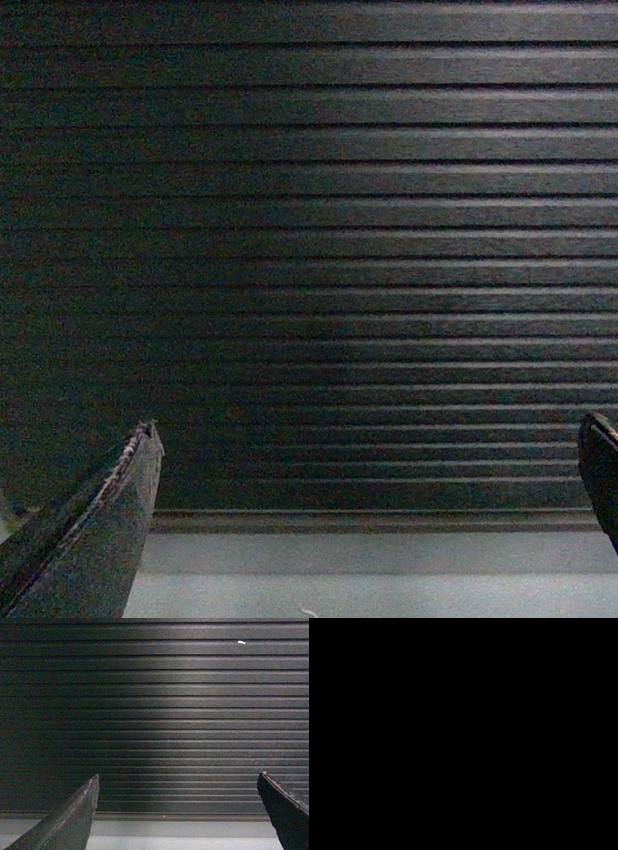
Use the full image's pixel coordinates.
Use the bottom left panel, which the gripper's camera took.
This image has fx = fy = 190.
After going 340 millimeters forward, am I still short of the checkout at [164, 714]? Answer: No.
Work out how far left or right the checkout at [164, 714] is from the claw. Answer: 2 millimeters left.
